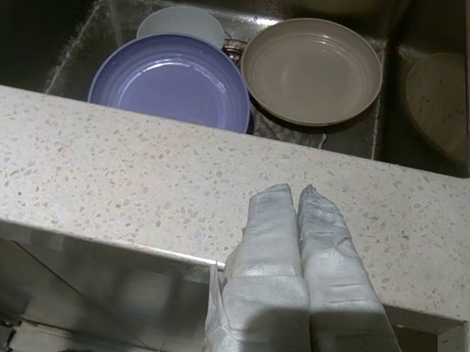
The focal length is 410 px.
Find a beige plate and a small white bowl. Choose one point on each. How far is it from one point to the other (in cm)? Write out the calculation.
Beige plate: pixel (312, 73), depth ≈ 58.4 cm
Small white bowl: pixel (192, 19), depth ≈ 60.9 cm
Offset across the image ≈ 19.9 cm
Depth offset = 60.9 − 58.4 = 2.5 cm
Straight-line distance = √(offset across the image² + depth offset²) = √(19.9² + 2.5²) = 20.1 cm
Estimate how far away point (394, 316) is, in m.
0.242
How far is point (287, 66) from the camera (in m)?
0.586
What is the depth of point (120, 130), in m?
0.276
